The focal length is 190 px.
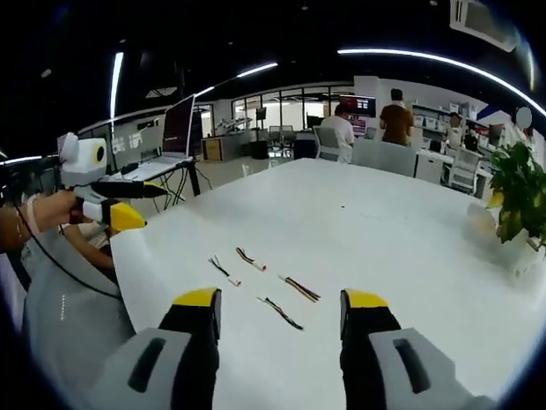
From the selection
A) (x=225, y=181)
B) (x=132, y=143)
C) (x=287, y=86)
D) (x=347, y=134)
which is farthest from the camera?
(x=287, y=86)

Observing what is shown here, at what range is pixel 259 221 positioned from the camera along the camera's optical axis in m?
0.50

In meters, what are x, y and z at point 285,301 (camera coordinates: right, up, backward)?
(0.020, -0.154, -0.266)

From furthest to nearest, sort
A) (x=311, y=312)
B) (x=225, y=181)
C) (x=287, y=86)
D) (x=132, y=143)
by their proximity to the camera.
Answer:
(x=287, y=86) > (x=132, y=143) > (x=225, y=181) > (x=311, y=312)

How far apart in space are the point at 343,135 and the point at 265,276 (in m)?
2.43

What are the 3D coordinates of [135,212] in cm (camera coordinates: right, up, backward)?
(-17.0, -0.7, -18.3)

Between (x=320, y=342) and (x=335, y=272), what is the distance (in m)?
0.14

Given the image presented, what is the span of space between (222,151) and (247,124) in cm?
130.5

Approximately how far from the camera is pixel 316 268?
33.1 cm

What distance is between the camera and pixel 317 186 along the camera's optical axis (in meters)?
0.73

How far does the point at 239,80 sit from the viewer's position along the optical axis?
4928mm

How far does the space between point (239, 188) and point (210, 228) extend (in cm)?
31.2

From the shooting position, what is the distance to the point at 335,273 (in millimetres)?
312

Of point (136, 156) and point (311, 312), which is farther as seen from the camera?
point (136, 156)

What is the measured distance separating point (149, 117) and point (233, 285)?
6.24m

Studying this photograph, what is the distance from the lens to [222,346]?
193 mm

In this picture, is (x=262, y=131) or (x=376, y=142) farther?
(x=262, y=131)

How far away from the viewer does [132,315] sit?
0.21m

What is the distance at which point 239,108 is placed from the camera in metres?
6.06

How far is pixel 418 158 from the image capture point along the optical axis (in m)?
2.15

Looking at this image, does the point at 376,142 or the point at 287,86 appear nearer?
the point at 376,142

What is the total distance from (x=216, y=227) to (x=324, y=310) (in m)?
0.35

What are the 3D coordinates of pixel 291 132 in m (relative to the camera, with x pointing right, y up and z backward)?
(0.519, 2.107, -5.099)
